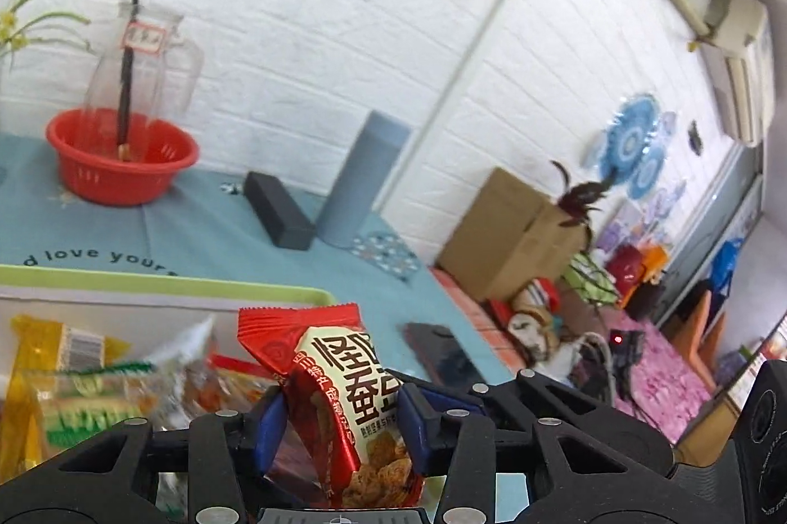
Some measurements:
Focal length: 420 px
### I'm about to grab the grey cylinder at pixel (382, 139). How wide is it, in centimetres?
5.5 centimetres.

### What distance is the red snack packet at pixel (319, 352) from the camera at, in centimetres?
14.2 centimetres.

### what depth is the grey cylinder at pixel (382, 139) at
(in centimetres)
48.6 centimetres.

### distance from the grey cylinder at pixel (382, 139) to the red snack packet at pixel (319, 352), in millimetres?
407 millimetres.

